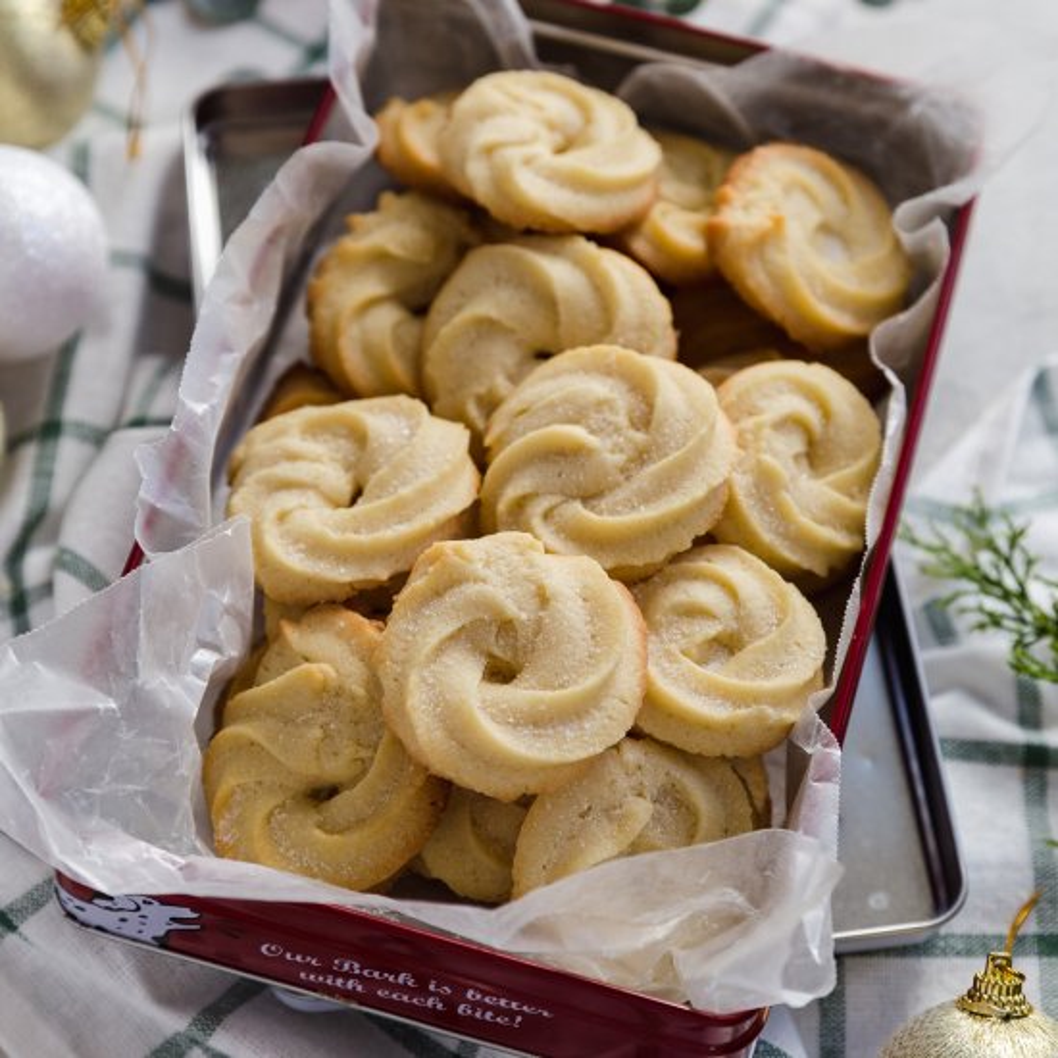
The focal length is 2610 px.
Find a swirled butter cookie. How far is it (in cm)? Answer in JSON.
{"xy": [318, 762], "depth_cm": 51.1}
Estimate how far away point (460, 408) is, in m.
0.562
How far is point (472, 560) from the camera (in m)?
0.508
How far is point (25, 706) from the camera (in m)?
0.510
